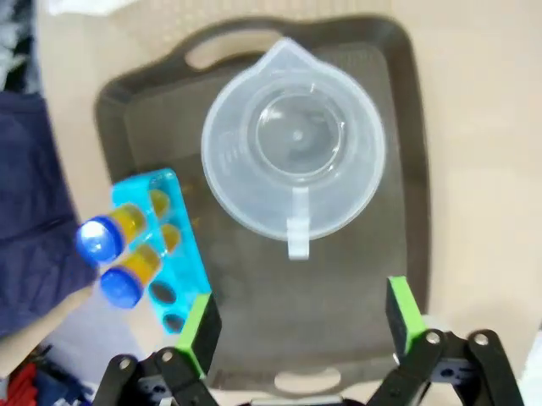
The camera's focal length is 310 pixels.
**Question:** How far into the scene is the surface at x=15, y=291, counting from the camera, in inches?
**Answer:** Around 11.2 in.

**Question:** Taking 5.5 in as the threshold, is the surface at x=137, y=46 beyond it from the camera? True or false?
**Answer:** true

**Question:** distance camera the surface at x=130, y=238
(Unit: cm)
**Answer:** Looks like 21.6 cm.

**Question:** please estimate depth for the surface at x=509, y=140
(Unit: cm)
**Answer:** The surface at x=509, y=140 sits about 23.9 cm away.

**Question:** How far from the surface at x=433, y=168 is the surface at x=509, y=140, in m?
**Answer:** Close to 0.096 m.

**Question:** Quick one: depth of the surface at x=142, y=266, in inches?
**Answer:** Somewhere near 8.8 in.

